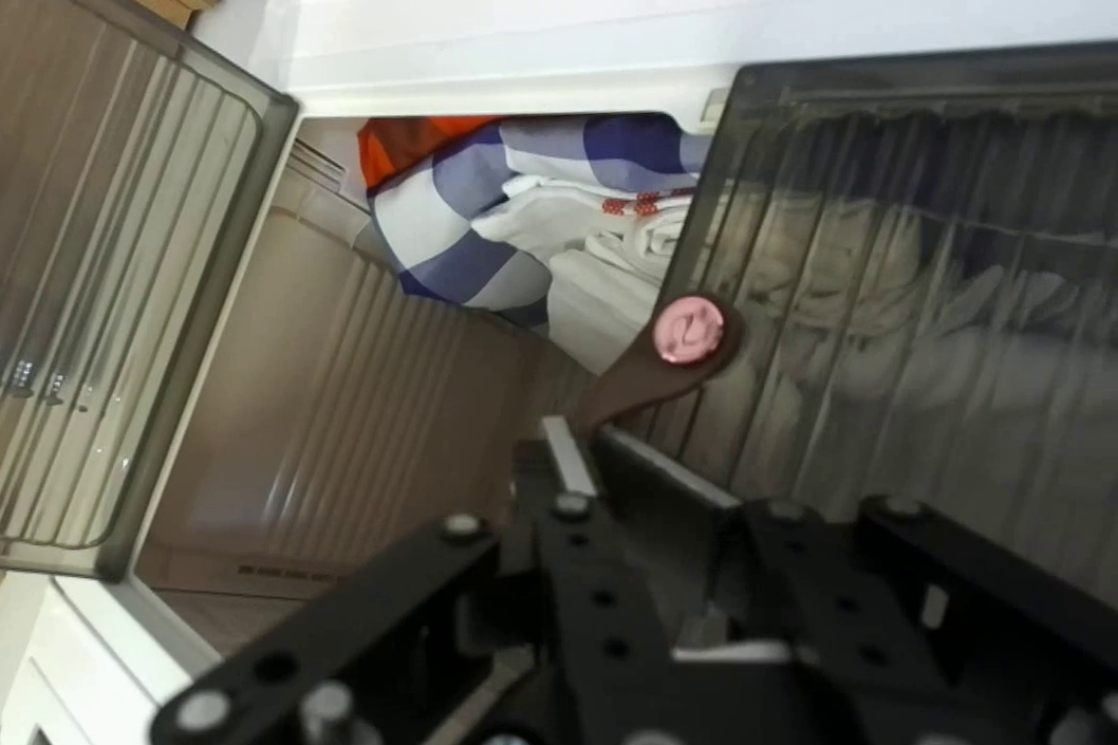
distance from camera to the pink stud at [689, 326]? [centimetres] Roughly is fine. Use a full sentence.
Seen from the camera, the pink stud at [689, 326] lies at a depth of 16 centimetres.
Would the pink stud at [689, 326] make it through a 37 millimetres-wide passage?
yes
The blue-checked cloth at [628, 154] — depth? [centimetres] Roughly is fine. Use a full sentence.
In this image, the depth of the blue-checked cloth at [628, 154] is roughly 26 centimetres.
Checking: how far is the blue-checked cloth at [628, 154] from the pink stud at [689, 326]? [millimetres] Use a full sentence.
The actual distance between the blue-checked cloth at [628, 154] and the pink stud at [689, 326] is close to 122 millimetres.
